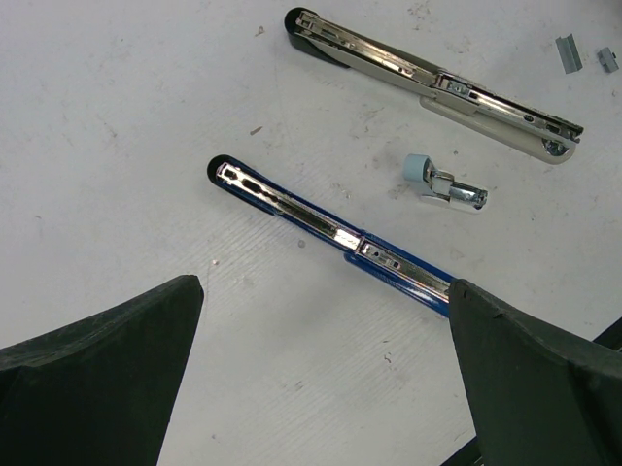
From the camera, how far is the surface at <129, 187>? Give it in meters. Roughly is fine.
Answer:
Around 0.38 meters.
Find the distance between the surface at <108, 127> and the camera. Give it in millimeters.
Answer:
That's 384 millimeters.
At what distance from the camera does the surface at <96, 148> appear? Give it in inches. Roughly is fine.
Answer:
That's 15 inches.
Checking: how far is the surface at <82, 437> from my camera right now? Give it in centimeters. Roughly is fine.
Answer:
Approximately 8 centimeters.
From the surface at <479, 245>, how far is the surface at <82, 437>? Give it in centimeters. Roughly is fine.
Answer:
Straight line: 36 centimeters.
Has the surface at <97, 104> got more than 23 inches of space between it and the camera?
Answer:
No.
